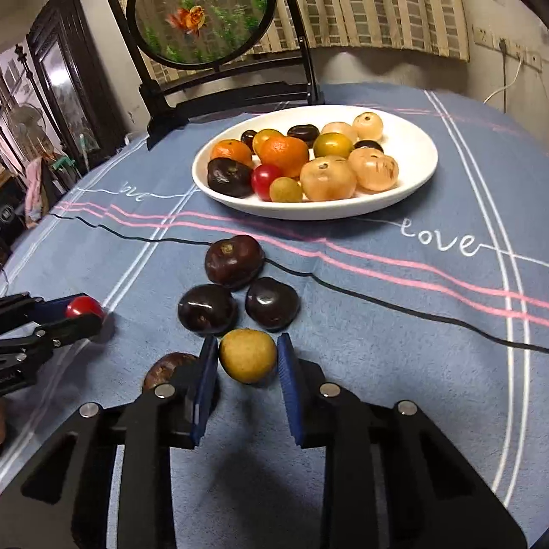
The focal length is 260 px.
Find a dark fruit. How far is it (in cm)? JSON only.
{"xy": [271, 302], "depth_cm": 14.3}
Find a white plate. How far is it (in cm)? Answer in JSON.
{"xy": [405, 142], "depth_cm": 21.9}
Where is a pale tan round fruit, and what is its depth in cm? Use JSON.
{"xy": [327, 178], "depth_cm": 17.6}
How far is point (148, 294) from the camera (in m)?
0.197
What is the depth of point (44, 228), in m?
0.380
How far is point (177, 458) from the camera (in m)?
0.110
